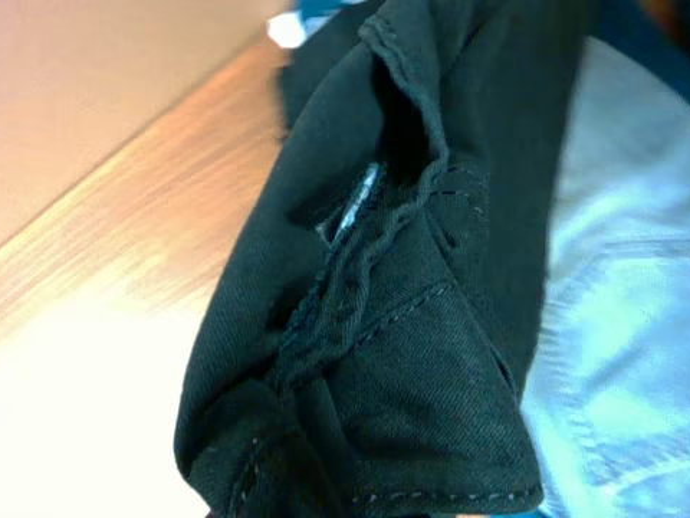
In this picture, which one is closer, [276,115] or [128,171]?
[276,115]

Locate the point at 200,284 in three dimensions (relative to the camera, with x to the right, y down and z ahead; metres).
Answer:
(-0.147, 0.025, 0.469)

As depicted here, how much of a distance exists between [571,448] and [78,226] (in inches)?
22.17

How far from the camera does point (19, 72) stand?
1.425 ft

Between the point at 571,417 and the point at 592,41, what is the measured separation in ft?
0.872

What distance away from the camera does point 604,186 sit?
312mm

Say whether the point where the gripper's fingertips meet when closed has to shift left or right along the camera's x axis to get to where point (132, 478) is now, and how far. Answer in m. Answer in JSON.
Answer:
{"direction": "left", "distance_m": 0.199}

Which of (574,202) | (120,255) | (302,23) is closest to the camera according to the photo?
(574,202)

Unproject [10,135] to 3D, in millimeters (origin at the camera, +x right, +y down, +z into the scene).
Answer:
(-362, -133, 485)

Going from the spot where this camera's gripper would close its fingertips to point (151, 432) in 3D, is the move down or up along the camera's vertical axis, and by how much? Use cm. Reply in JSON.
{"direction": "down", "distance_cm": 13.4}

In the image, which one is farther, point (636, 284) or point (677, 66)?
point (677, 66)

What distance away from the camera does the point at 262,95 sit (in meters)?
0.504

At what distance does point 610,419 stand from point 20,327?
24.35 inches

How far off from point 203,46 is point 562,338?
0.462 meters

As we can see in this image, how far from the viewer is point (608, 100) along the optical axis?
1.079ft

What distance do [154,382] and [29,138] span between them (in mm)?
305

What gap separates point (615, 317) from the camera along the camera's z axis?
0.293 metres

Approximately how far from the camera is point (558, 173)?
12.61 inches

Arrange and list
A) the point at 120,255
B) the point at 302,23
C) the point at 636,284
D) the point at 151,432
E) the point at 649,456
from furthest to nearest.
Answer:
the point at 120,255
the point at 302,23
the point at 151,432
the point at 636,284
the point at 649,456

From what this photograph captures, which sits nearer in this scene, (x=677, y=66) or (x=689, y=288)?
(x=689, y=288)

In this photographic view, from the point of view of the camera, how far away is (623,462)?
0.906 ft

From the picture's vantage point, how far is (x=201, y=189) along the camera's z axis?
0.501m

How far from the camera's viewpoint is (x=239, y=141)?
0.499 metres

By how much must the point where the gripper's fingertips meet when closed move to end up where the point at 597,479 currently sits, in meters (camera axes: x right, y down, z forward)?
(0.153, 0.096, 0.185)

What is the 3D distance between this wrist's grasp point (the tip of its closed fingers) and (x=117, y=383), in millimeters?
457

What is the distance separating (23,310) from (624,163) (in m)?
0.646

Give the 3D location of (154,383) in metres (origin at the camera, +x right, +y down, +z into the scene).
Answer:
(-0.191, 0.124, 0.457)
